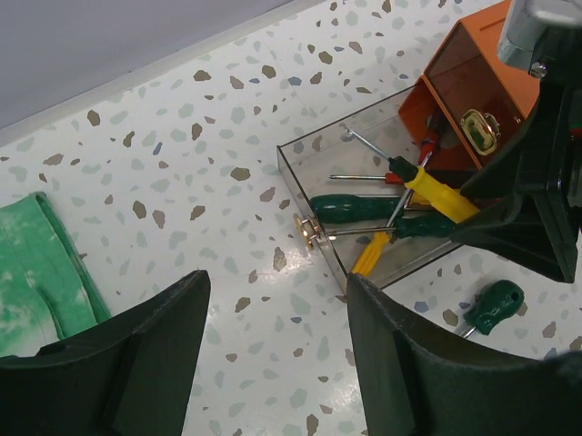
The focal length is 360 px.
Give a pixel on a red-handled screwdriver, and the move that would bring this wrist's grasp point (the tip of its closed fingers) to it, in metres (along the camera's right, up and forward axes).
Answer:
(427, 145), offset (0.148, 0.104, 0.227)

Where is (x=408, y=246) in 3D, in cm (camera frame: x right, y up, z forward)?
(12.1, -2.8, 38.2)

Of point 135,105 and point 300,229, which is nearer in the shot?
point 300,229

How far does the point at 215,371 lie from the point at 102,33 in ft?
1.171

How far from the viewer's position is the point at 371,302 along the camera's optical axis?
107 mm

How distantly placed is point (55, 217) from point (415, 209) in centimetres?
37.4

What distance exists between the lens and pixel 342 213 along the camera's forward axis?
354 mm

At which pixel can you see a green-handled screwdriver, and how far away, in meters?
(350, 207), 0.354 meters

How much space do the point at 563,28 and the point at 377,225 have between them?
0.893 ft

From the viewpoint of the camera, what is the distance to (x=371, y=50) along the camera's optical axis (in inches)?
16.89

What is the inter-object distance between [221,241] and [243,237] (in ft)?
0.075

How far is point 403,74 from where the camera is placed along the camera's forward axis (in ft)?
1.395

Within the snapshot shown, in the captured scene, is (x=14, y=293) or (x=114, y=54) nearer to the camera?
(x=14, y=293)

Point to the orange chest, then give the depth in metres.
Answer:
(473, 54), 0.274 metres

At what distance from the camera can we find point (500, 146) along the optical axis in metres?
0.291

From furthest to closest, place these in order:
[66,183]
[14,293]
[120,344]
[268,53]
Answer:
[268,53], [66,183], [14,293], [120,344]

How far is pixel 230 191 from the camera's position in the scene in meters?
0.383

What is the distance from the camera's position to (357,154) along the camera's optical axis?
0.400 m

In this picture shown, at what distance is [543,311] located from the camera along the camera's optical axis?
377mm

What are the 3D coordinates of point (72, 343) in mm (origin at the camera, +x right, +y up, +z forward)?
(-48, -26, 75)
